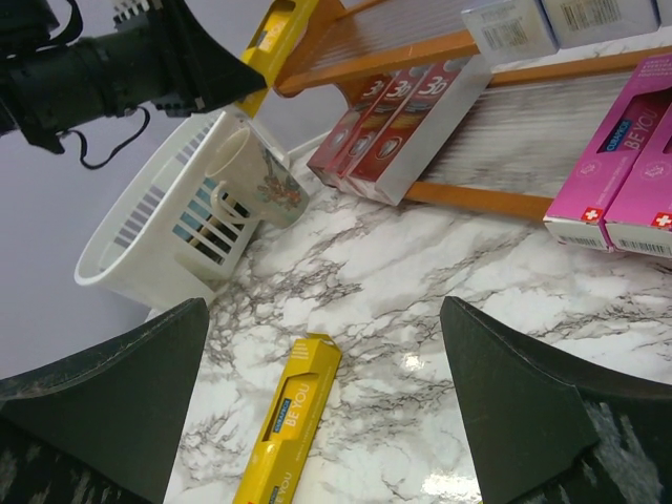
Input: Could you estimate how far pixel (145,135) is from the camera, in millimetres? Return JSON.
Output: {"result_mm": 917}
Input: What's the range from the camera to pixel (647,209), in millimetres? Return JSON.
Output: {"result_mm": 239}
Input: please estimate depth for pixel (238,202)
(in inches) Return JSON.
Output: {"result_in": 23.9}
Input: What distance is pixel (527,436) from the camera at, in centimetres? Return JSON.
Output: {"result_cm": 8.3}
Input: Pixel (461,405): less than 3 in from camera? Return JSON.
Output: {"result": false}
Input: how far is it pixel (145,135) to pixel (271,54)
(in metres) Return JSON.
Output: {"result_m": 0.620}
